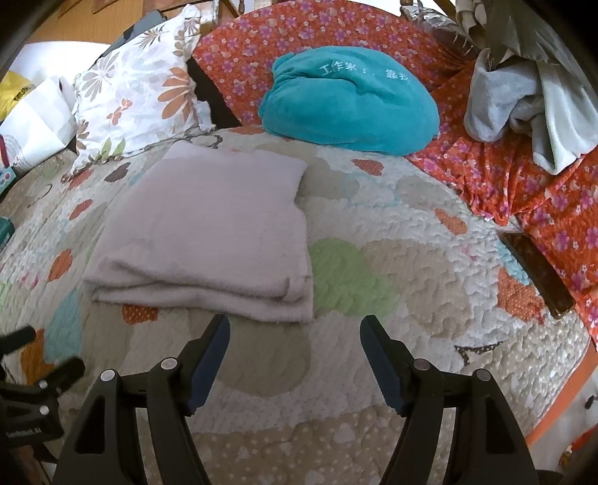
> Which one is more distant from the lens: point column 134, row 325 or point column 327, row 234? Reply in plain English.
It's point column 327, row 234.
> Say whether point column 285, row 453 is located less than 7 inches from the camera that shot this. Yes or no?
yes
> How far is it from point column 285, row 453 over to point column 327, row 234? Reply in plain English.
7.9 inches
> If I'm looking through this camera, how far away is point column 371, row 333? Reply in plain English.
It's 3.7 inches away.
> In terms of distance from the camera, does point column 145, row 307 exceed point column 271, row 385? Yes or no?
yes
